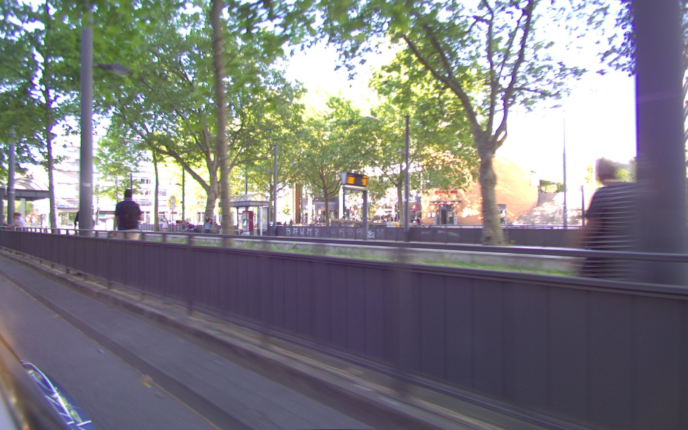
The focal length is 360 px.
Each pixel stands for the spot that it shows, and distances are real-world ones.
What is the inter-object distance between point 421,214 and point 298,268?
58040 mm

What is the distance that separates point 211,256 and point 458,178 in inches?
1260

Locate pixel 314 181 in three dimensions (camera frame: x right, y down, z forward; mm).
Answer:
(-2995, -3798, 43376)

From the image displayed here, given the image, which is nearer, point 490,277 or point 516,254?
point 490,277

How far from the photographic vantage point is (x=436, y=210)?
2285 inches

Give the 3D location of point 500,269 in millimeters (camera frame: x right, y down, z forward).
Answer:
(4433, 1481, 9793)

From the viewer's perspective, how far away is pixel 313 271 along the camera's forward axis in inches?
387

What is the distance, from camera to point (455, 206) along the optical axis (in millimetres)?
56058

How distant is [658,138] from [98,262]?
7541 mm

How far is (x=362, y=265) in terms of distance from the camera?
1104 cm

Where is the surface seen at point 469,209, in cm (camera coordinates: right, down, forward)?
(2041, -66, 5558)

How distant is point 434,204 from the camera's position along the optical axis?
2306 inches

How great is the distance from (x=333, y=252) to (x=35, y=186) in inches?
687

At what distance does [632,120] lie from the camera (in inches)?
69.0

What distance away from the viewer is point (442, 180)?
31.4m

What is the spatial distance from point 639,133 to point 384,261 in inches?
420

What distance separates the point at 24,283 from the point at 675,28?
36.4 feet

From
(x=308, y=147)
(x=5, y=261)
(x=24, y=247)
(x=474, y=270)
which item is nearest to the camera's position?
(x=474, y=270)

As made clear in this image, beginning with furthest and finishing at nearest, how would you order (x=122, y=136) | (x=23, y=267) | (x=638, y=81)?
(x=122, y=136), (x=23, y=267), (x=638, y=81)

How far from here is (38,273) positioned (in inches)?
360

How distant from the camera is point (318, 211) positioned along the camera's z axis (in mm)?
77363

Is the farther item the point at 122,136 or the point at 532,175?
the point at 532,175

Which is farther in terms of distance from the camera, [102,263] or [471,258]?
[471,258]
